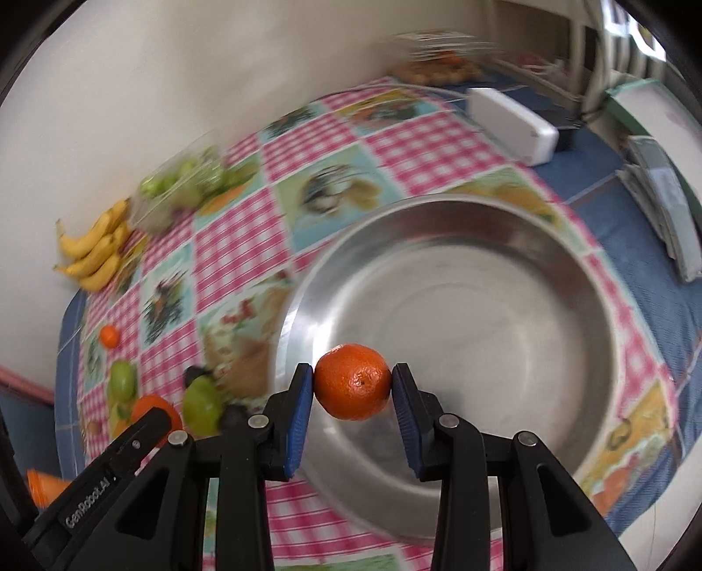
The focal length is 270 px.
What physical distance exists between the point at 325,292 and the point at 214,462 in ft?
0.479

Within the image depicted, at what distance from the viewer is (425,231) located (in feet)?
0.649

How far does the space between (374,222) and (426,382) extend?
11.9 cm

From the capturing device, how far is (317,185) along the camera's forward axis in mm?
271

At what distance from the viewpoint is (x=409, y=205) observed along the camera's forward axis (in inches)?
7.40

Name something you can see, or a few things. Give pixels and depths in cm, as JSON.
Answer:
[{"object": "white box", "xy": [513, 125], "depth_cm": 19.5}, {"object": "steel bowl", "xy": [482, 308], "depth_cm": 17.6}]

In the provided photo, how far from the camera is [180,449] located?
0.058 m

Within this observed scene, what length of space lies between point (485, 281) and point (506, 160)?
0.150 metres

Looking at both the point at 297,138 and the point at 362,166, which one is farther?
the point at 297,138

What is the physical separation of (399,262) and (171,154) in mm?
458

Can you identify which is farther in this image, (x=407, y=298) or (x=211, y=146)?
(x=211, y=146)

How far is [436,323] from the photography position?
183mm

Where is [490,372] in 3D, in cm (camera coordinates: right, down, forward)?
(9.4, 4.7, 15.8)

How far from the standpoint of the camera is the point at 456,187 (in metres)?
0.222

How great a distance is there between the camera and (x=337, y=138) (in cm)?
29.5

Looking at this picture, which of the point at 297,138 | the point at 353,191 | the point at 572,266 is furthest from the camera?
the point at 297,138

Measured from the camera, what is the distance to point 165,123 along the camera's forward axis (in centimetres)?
30.6

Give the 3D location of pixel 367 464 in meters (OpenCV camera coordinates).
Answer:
(0.012, 0.108, 0.155)
